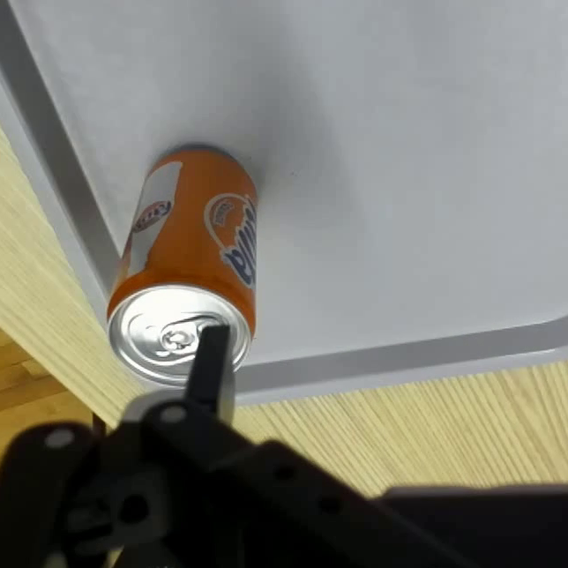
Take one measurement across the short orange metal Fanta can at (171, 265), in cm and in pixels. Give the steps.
Physical size ≈ 5.4 cm
Edge pixels: (120, 265), (256, 266)
Apparent size = √((256 - 120)² + (266 - 265)²) = 136 px
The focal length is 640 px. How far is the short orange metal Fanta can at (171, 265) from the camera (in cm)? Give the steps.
Depth = focal length × physical size / apparent size = 640 × 5.4 / 136 = 25.4 cm
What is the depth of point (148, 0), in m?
0.27
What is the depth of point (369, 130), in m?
0.30
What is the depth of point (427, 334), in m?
0.39
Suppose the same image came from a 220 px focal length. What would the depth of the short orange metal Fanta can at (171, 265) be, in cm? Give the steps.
Depth = focal length × physical size / apparent size = 220 × 5.4 / 136 = 8.7 cm
